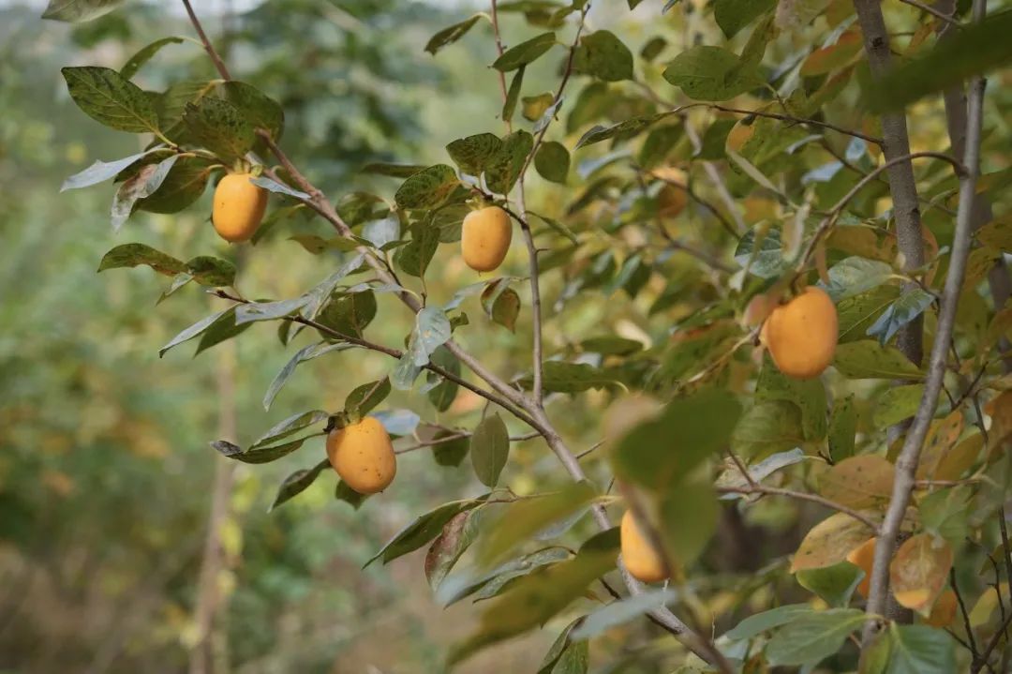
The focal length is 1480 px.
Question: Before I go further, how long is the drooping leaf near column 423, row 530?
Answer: About 0.107 m

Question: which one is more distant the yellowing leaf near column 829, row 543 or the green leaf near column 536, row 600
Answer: The yellowing leaf

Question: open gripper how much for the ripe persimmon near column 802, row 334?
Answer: About 0.049 m

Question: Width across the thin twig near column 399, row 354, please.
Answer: About 0.005 m

